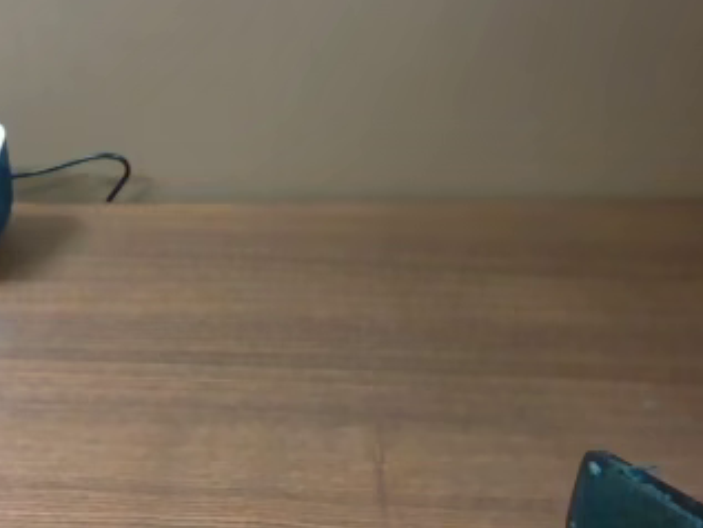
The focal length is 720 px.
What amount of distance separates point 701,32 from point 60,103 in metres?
0.524

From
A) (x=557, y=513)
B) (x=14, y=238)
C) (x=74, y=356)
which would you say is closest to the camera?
(x=557, y=513)

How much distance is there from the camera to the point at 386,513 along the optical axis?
1.105 feet

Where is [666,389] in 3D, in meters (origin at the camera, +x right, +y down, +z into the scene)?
(0.170, 0.068, 0.436)

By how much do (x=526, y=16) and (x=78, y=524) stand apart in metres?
0.493

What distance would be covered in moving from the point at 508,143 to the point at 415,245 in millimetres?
146

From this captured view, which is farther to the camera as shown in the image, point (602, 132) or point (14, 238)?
point (602, 132)

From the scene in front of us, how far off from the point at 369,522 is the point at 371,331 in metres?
0.150

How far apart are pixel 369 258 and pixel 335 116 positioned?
14.0 cm

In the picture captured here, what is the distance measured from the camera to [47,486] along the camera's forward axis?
32.6cm

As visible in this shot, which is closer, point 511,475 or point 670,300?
point 511,475

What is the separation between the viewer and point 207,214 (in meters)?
0.598

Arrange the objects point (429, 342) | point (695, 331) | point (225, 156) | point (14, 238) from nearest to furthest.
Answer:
point (429, 342)
point (695, 331)
point (14, 238)
point (225, 156)

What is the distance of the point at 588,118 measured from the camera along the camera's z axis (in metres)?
0.642

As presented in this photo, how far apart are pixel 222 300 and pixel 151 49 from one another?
0.228 m

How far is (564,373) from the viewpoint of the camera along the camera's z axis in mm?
440

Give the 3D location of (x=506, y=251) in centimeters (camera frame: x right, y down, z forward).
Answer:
(11.3, -1.0, 56.9)

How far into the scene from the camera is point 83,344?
1.394ft

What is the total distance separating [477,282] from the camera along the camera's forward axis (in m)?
0.526

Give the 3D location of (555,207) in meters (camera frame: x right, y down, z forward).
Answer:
(0.168, -0.049, 0.646)

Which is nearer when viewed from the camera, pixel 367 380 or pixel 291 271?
pixel 367 380

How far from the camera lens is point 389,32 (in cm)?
58.2

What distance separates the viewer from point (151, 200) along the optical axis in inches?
24.59
